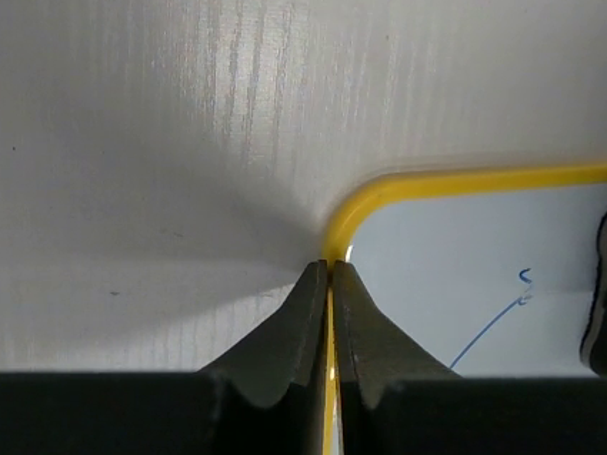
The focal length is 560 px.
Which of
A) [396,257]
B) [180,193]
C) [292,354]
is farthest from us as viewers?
[396,257]

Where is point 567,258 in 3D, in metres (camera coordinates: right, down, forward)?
(0.091, 0.011, 0.187)

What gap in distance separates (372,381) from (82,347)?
0.304ft

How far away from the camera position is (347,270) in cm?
13.7

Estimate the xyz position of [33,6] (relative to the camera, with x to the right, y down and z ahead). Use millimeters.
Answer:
(-53, -43, 111)

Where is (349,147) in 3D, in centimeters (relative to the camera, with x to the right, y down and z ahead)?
(1.2, -2.1, 14.5)

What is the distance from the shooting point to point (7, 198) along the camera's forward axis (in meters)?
0.123

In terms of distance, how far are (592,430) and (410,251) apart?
5.22 inches

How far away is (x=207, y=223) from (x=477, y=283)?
89 mm

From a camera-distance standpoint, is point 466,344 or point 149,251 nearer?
point 149,251

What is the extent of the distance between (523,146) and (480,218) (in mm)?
25

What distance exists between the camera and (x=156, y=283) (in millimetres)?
141

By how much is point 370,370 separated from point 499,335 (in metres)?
0.124

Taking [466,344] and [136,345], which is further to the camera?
[466,344]

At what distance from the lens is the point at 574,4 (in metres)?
0.151

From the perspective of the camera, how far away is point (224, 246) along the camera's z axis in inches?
5.65

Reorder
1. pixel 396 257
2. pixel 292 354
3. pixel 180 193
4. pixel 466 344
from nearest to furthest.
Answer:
pixel 292 354 < pixel 180 193 < pixel 396 257 < pixel 466 344

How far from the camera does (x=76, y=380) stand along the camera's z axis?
35 mm

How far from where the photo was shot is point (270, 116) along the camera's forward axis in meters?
0.135

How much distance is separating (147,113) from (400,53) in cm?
6.3

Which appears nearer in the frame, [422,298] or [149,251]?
[149,251]

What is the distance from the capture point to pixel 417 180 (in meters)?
0.155

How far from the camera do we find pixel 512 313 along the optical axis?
0.614 feet
